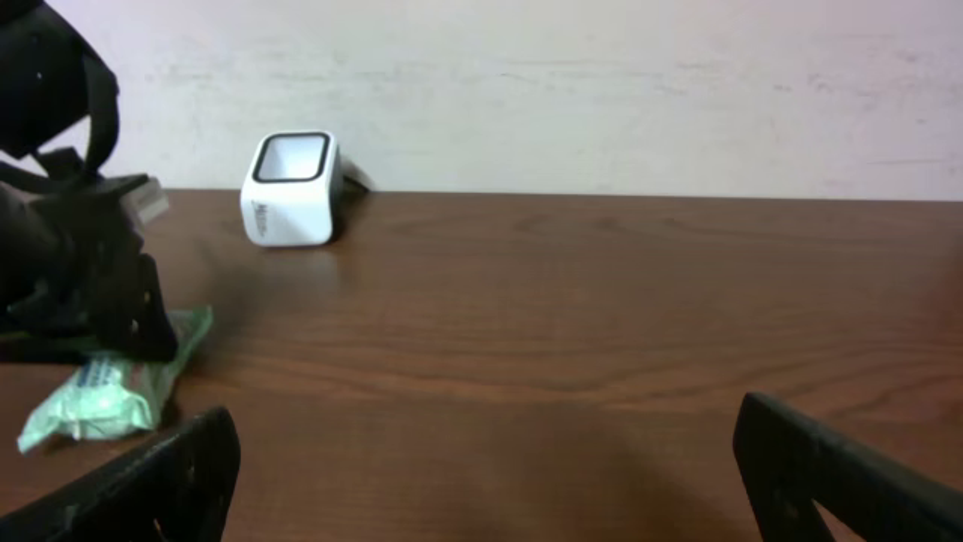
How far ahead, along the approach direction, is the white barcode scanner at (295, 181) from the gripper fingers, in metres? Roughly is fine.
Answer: 0.40
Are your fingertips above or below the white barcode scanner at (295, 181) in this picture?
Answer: below
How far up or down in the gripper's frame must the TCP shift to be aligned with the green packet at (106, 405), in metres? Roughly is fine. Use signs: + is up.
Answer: -0.12
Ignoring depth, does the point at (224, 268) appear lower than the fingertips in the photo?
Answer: no
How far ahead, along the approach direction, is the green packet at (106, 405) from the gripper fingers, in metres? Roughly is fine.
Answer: 0.15
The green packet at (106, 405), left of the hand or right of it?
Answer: left
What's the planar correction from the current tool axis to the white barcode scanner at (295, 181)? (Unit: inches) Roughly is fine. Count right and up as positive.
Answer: (-7, -2)
